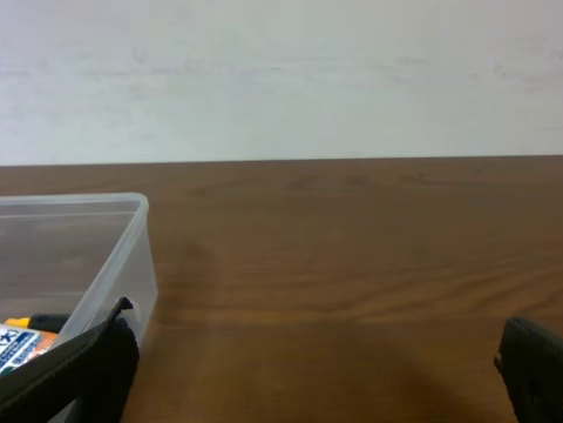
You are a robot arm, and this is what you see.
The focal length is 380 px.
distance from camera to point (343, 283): 14.2in.
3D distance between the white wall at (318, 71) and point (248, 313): 14.4in.
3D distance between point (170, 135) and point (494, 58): 19.5in.
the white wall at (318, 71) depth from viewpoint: 21.4in.
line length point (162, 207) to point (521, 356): 18.6in.
